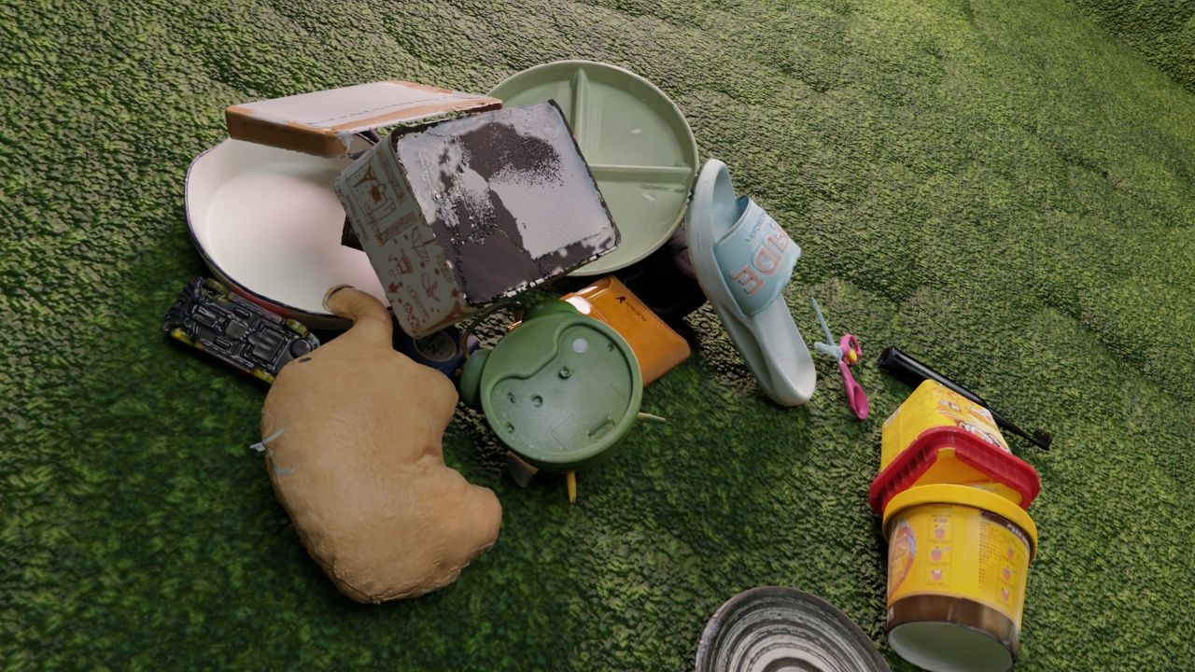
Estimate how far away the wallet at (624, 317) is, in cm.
72.4
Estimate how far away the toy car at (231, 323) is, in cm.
60.1
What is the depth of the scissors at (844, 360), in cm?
84.4
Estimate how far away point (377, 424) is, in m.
0.515
